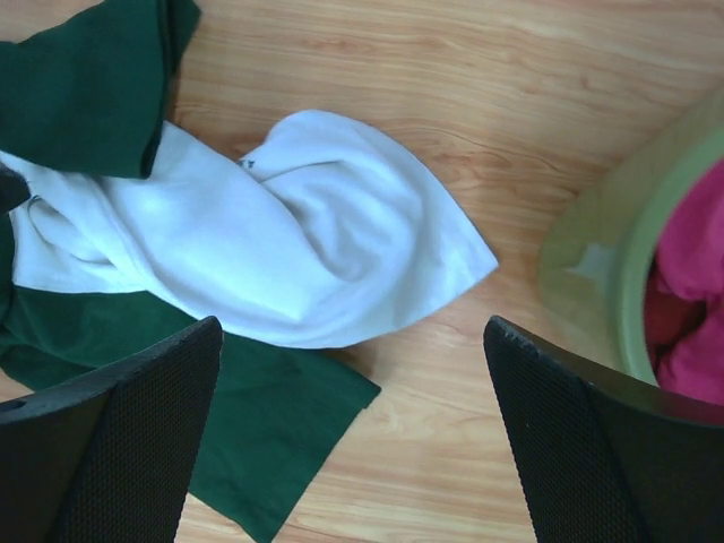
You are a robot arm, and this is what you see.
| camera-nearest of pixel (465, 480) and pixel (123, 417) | pixel (123, 417) |
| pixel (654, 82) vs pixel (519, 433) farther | pixel (654, 82) |
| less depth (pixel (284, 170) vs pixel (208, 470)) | pixel (284, 170) |
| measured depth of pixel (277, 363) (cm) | 31.0 |
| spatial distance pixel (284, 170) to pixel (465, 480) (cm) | 26.9 |
